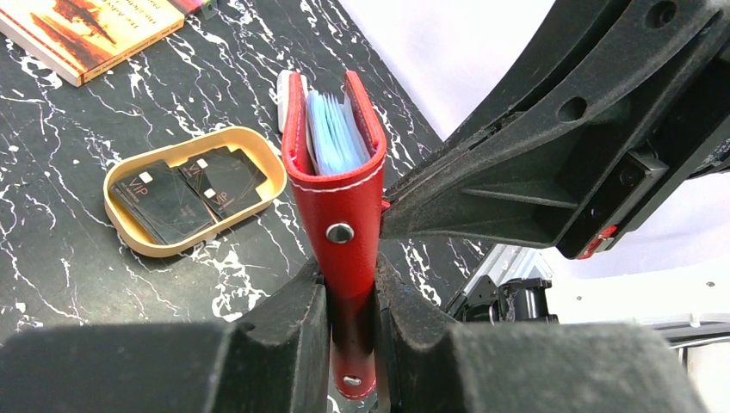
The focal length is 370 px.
Operator: Of the card holder at column 338, row 198 and the tan oval tray at column 239, row 138, which lies nearer to the camera?
Robot: the card holder
Operator: Judging by the image, how wide do you think the dark card at column 176, row 214 is, in centimeters?
Robot: ~5.4 cm
Operator: The dark card at column 176, row 214: how long, in centimeters?
Robot: ~8.6 cm
Operator: i need the depth for the dark card at column 176, row 214
(Unit: centimeters)
Robot: ~38.6 cm
